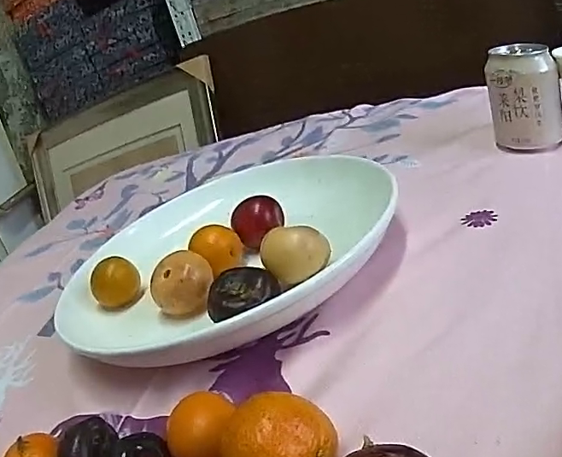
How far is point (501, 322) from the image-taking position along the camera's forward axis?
24.4 centimetres

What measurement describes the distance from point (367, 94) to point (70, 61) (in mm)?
937

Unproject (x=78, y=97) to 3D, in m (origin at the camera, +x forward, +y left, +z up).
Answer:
(1.559, 0.642, 0.439)

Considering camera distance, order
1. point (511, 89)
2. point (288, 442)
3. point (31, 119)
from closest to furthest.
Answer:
point (288, 442) < point (511, 89) < point (31, 119)

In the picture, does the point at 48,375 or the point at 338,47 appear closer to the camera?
the point at 48,375

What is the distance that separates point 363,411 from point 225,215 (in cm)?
27.1

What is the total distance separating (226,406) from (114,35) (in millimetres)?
1465

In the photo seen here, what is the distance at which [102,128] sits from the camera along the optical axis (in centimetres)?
141.5

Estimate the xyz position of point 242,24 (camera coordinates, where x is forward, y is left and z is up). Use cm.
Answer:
(124.1, 10.8, 51.1)

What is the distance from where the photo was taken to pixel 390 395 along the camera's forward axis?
22.5cm

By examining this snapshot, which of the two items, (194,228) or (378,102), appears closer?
(194,228)

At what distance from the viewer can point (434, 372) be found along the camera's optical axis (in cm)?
22.9

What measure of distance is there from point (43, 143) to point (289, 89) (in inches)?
30.82

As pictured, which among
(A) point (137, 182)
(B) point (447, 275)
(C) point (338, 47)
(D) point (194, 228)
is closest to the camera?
(B) point (447, 275)

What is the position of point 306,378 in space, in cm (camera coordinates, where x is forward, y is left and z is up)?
(25.3, -1.2, -7.4)

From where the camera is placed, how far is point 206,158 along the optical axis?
677 millimetres

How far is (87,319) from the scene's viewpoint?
0.362m

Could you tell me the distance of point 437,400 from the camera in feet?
0.700

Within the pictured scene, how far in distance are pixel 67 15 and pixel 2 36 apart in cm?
25.4

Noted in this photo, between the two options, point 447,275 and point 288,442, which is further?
point 447,275

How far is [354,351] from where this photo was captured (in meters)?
0.261

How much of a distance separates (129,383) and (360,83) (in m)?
1.027

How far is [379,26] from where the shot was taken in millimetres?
1135
